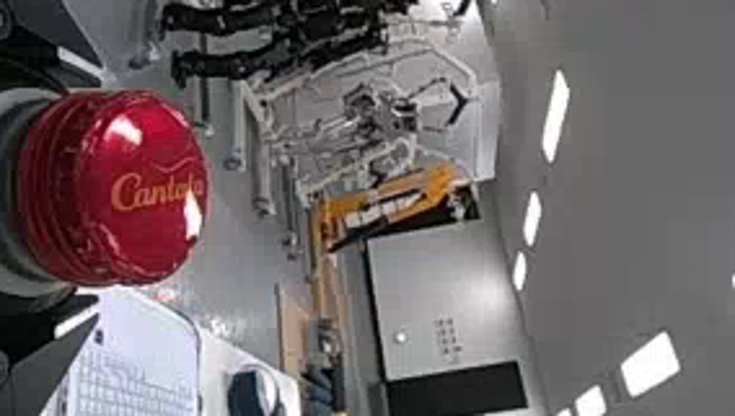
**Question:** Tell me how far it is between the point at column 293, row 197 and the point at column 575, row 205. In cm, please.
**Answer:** 254.2

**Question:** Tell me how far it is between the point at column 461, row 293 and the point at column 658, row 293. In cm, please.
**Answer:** 440.0

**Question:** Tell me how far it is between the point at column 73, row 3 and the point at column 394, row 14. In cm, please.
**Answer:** 167.0

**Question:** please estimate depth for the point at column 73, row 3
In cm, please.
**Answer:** 201.9

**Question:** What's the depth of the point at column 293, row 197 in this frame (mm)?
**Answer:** 4917

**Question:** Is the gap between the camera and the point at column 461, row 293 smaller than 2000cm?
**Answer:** yes

